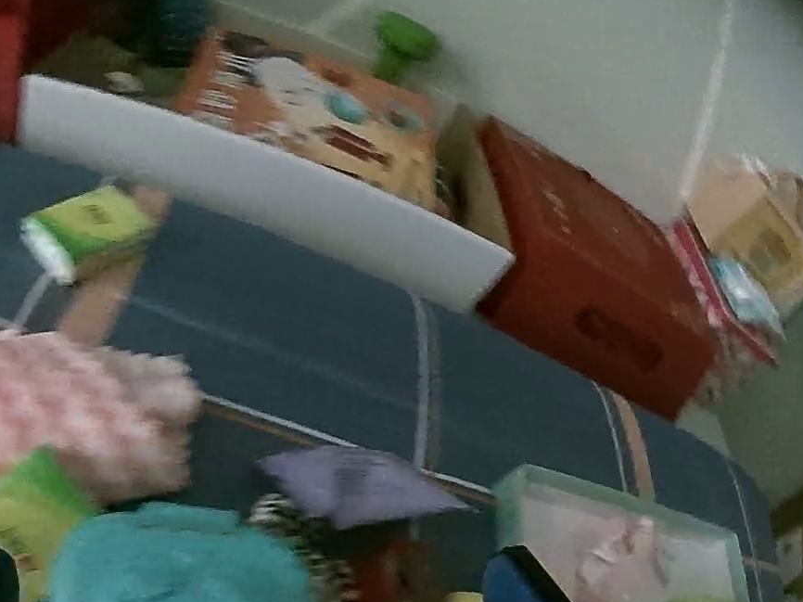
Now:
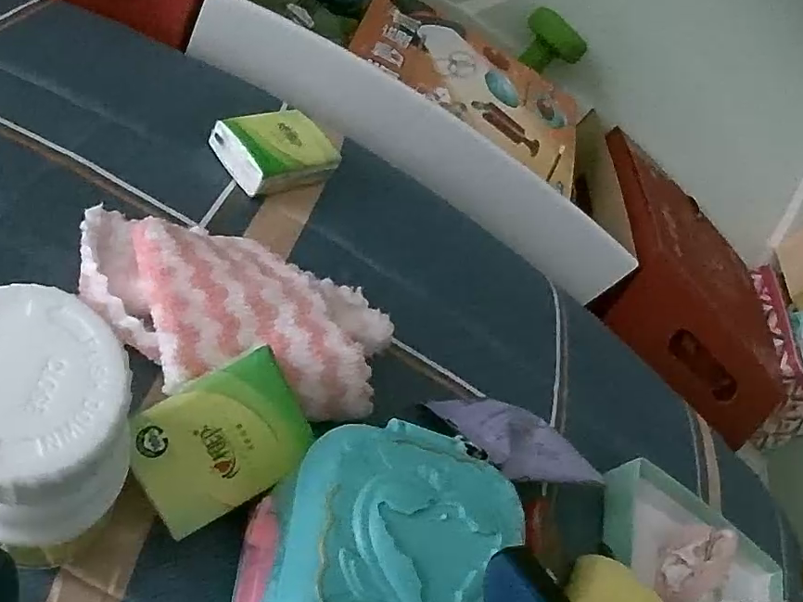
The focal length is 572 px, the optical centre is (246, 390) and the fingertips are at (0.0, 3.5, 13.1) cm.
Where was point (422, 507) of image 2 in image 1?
[171, 590]
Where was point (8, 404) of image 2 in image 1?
out of view
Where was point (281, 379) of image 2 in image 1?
[65, 474]
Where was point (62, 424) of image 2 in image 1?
out of view
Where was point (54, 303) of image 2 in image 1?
out of view
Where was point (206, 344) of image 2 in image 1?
[3, 448]
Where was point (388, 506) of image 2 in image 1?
[130, 595]
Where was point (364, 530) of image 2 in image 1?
out of view
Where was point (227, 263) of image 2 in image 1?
[20, 366]
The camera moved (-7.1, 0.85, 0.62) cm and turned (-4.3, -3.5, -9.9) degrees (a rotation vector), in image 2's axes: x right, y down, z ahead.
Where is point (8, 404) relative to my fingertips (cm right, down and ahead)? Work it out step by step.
In image 1: out of view, so can't triangulate
Depth: about 11.4 cm
Right of the camera: about -5.1 cm
Down from the camera: about 0.3 cm
From the fingertips = (right, down, depth) - fingertips = (-5.1, 0.3, 11.4) - (0.0, 3.5, 13.1) = (-5.1, -3.2, -1.7) cm
Would closing now pinch that exact spot? no
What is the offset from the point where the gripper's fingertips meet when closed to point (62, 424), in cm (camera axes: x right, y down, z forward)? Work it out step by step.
In image 1: out of view, so can't triangulate
Depth: about 11.6 cm
Right of the camera: about -3.9 cm
Down from the camera: about 0.7 cm
From the fingertips = (right, down, depth) - fingertips = (-3.9, 0.7, 11.6) - (0.0, 3.5, 13.1) = (-3.9, -2.8, -1.5) cm
Would closing now pinch that exact spot? no
